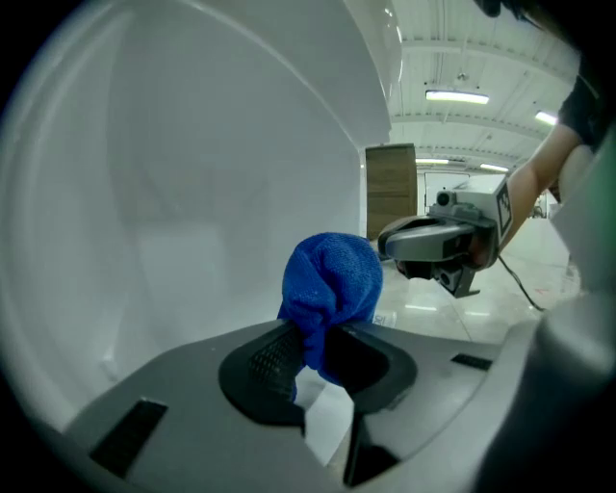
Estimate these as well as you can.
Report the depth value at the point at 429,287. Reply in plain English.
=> In camera coordinates, the point at 429,287 has a depth of 550 millimeters.
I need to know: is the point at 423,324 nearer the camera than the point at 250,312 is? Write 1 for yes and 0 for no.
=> 0
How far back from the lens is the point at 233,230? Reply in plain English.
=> The distance from the camera to the point at 233,230 is 203 millimeters.
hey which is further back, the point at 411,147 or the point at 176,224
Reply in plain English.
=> Depth comparison of the point at 411,147 and the point at 176,224: the farther is the point at 411,147.
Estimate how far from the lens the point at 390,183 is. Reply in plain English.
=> The image puts the point at 390,183 at a depth of 710 millimeters.
